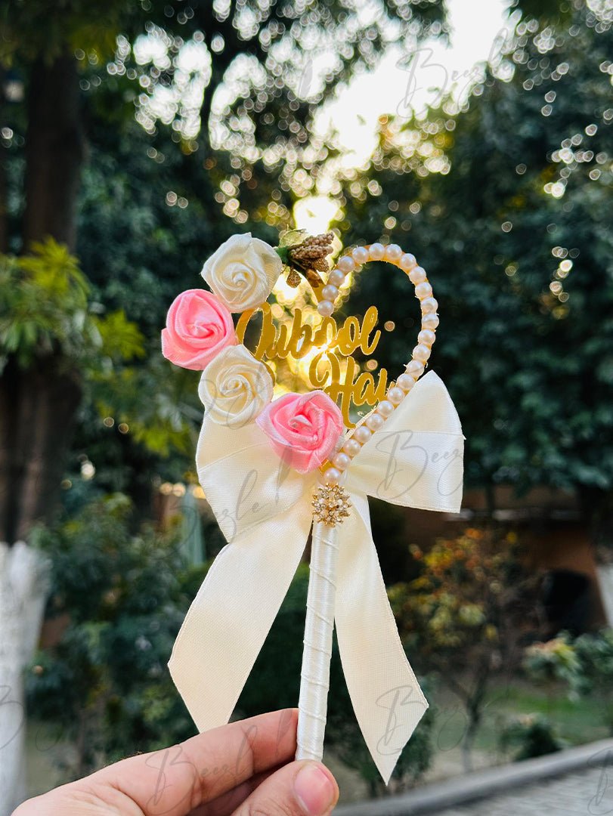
How big is the pearl heart outline at (410, 368) along its longest side, in m?
=> 0.093
In the real world, how wide is the pearl heart outline at (410, 368), in m?
=> 0.044
Roughly how long would you say the bow tail at (374, 645) is, in m?
=> 0.110
